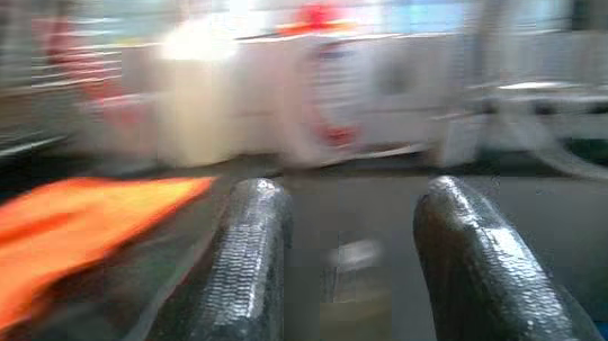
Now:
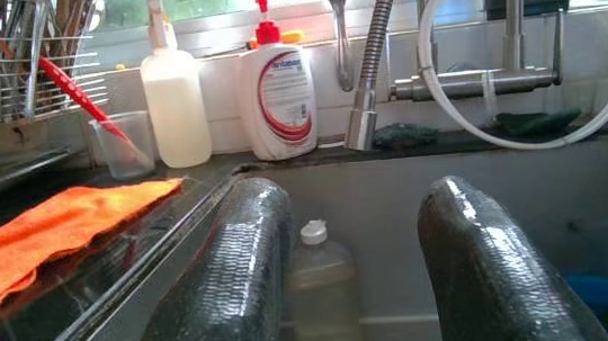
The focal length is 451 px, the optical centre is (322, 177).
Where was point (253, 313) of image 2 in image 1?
on the gripper
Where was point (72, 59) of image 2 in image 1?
[73, 24]
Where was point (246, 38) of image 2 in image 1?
[278, 25]
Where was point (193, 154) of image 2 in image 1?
[211, 151]
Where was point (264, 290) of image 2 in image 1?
on the gripper
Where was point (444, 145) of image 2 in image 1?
[507, 167]
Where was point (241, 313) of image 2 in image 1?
on the gripper
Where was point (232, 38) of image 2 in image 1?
[262, 23]
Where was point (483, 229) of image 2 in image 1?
on the gripper
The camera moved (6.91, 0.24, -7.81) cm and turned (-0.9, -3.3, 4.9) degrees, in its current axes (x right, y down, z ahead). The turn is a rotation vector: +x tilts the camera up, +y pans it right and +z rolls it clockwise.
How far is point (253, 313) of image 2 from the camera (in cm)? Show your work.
In image 1: it moves with the camera, so can't triangulate
Depth by eye ≈ 5.9 cm
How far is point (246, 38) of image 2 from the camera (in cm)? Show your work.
In image 1: (278, 25)
Lens distortion: small
Without the rotation = (278, 25) rotated by (0.9, 3.3, -4.9) degrees = (291, 21)
Disparity in x = 291 − 246 = 45 px
Pixels from centre = 291 − 322 = -31 px
Depth = (focal length × move right − pixels from centre × move ahead) / disparity = (451 × 6.91 − (-31) × (-7.81)) / 45 = (3116.41 − 242.11) / 45 = 2874.3 / 45 = 63.9 cm
